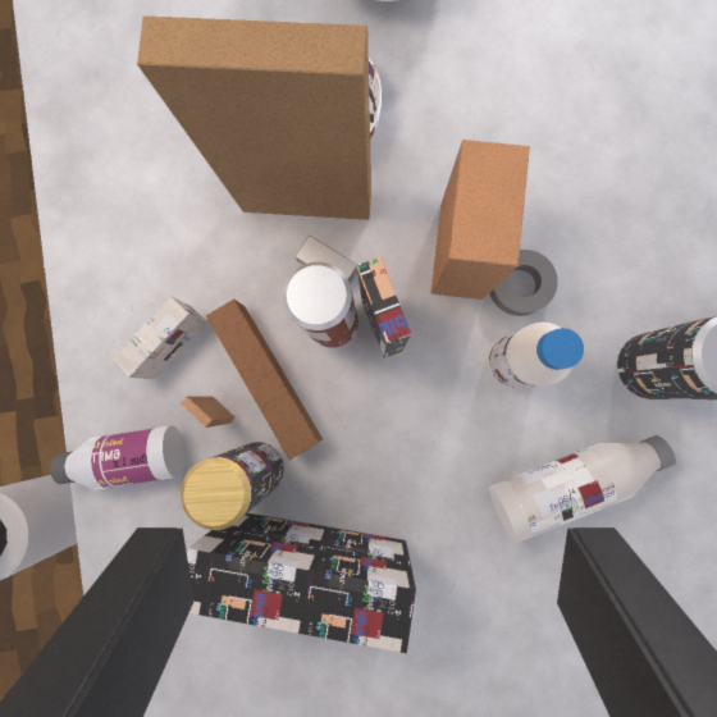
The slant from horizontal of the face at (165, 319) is 0°.
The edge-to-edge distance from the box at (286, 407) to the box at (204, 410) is 0.034 metres.
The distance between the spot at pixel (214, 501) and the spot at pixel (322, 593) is 0.105 metres.
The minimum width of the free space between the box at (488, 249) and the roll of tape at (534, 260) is 0.005 metres.
